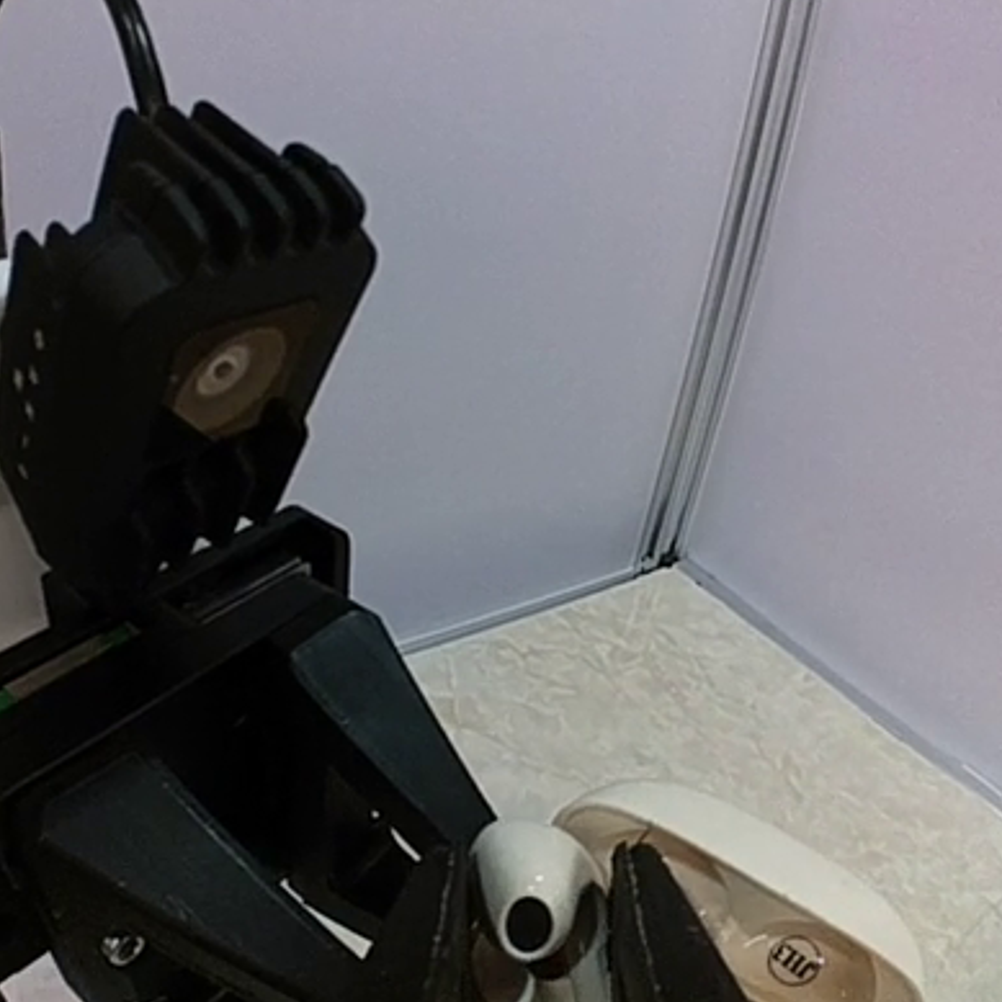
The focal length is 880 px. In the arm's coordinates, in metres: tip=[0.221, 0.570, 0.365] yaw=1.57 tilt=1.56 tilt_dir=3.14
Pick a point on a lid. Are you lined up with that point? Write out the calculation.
Lid: at (784, 938)
Where the gripper would land if lowered vertically: (536, 885)
Error right in the image ~ 0.033 m
Error up in the image ~ -0.004 m
Image right, in the arm's axes = (cos(yaw), sin(yaw)) = (cos(1.57), sin(1.57)) = (0.001, 1.000)
Image up, in the arm's axes = (-sin(yaw), cos(yaw)) = (-1.000, 0.001)
Move = error right * image right + error up * image up = 0.033 * (0.001, 1.000) + (-0.004) * (-1.000, 0.001) = (0.004, 0.033) m
Target = tip + move = (0.221, 0.570) + (0.004, 0.033) = (0.225, 0.603) m
Length of the move = sqrt(0.004**2 + 0.033**2) = 0.033 m
Lined up (within 0.02 m)? 0.033 >= 0.02, so no
